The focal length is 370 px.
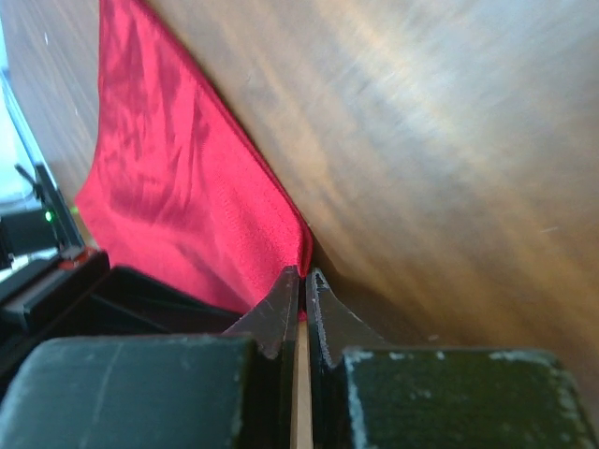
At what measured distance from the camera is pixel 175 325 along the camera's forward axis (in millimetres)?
171

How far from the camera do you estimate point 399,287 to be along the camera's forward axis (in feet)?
0.401

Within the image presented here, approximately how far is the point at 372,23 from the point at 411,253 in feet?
0.226

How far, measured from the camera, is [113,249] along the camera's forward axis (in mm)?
351

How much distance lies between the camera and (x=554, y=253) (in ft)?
0.283

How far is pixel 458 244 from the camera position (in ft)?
0.339

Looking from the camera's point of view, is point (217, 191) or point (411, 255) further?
point (217, 191)

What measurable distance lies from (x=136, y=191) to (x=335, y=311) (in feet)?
0.734

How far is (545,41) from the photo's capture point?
77 mm

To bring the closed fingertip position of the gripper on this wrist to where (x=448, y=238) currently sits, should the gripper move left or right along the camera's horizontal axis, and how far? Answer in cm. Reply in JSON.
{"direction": "right", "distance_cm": 4.2}

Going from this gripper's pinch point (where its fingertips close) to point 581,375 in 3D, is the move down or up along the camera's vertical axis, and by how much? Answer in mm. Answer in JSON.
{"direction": "down", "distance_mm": 18}

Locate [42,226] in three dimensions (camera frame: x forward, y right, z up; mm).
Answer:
(495, -360, 5)

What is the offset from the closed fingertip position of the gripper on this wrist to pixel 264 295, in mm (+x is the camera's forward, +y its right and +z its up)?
(25, -19, -13)

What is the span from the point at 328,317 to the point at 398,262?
0.038m

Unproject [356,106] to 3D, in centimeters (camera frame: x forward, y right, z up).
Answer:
(11.6, 1.6, 3.9)

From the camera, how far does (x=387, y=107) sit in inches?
4.25

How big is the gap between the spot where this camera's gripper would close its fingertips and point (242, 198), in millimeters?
50

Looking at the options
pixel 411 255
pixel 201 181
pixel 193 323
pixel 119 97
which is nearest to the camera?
pixel 411 255

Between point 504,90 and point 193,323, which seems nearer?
point 504,90

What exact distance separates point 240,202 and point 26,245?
1.522ft

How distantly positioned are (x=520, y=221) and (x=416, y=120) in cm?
3.8

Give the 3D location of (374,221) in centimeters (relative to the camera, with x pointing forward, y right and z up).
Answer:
(12.2, 2.2, 0.3)

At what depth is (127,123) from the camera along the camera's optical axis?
251mm

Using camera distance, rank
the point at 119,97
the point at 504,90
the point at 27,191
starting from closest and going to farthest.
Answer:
1. the point at 504,90
2. the point at 119,97
3. the point at 27,191

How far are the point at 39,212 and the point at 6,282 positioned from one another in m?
0.428

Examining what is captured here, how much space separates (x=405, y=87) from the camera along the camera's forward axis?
0.102m

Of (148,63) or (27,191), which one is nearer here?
(148,63)
